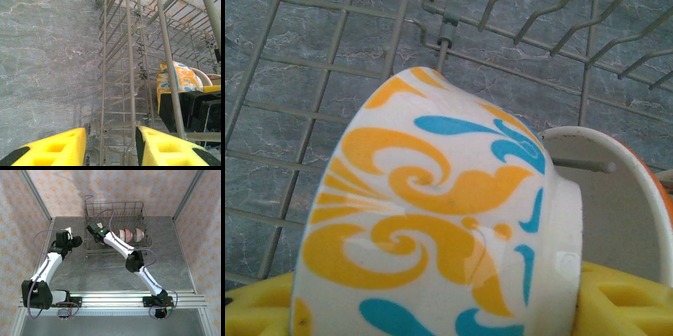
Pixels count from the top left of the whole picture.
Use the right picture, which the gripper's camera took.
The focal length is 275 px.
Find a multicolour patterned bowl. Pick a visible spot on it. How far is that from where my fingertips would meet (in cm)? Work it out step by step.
Where the fingertips would meet: pixel (453, 268), depth ≈ 9.3 cm
Multicolour patterned bowl: pixel (435, 210), depth ≈ 5.8 cm
Forward = object depth − fingertip depth = 5.8 − 9.3 = -3.5 cm
Right of the fingertips ≈ -0.4 cm
Down from the fingertips ≈ -2.6 cm
Total distance = √(forward² + right² + down²) = √((-3.5)² + (-0.4)² + (-2.6)²) = 4.4 cm
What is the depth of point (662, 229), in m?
0.081
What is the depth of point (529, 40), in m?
0.189
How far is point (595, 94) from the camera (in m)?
0.246
